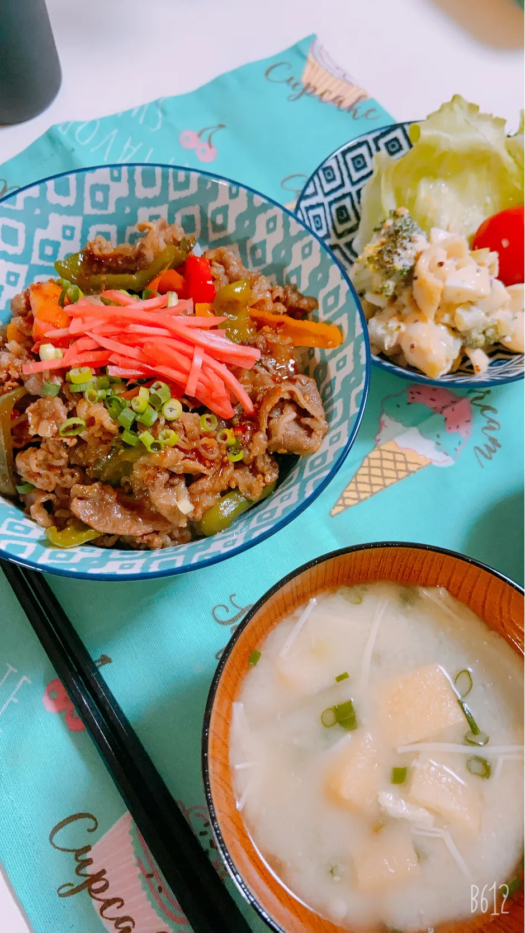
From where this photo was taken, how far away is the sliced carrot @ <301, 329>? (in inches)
Roughly 11.1 inches.
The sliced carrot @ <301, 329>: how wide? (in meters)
Roughly 0.010 meters.
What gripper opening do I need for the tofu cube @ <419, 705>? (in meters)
Roughly 0.024 meters.
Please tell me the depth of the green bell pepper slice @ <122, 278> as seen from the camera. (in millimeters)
Roughly 289 millimeters.
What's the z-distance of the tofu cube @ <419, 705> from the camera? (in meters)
Roughly 0.229 meters.
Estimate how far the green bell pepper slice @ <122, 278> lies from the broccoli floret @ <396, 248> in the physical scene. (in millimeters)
Roughly 115 millimeters.
